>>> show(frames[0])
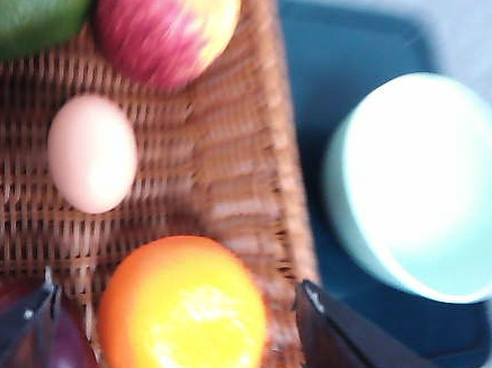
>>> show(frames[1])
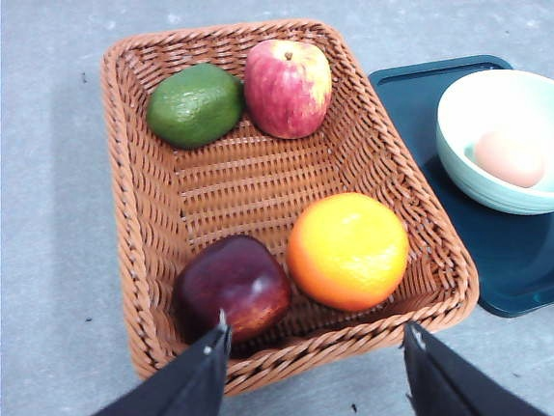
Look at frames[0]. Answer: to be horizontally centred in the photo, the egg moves right.
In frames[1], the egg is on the right.
